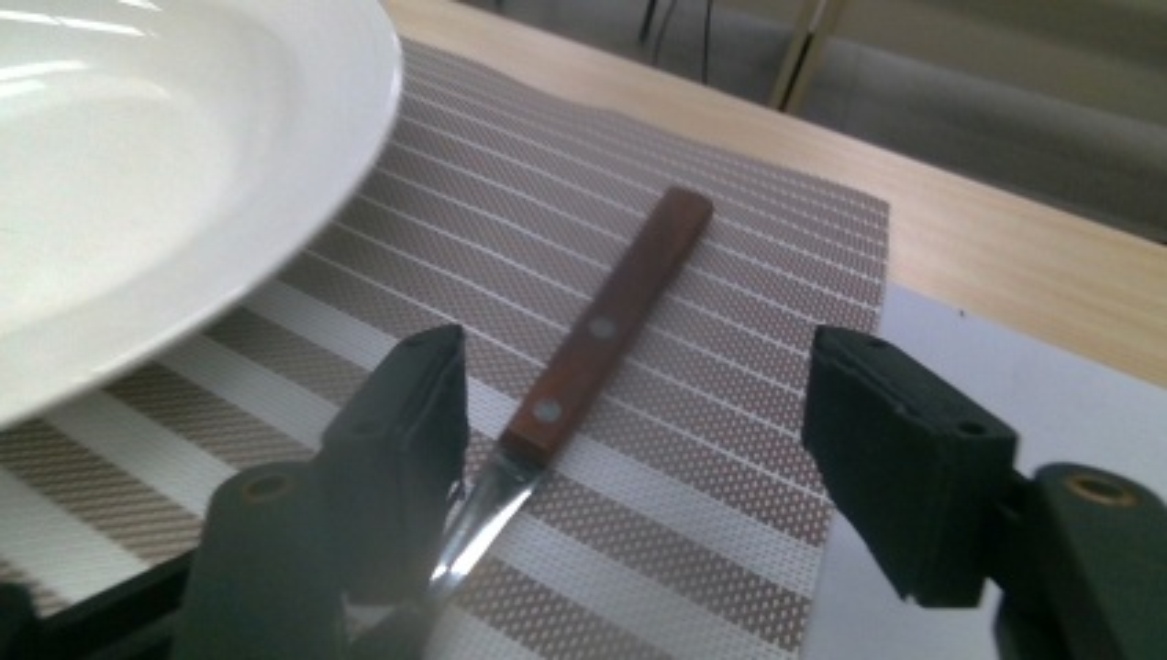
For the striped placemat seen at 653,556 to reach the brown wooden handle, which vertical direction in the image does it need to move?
up
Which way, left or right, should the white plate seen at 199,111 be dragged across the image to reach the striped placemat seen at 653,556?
right
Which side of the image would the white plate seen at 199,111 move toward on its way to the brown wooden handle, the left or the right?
right
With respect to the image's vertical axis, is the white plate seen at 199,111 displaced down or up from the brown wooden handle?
up
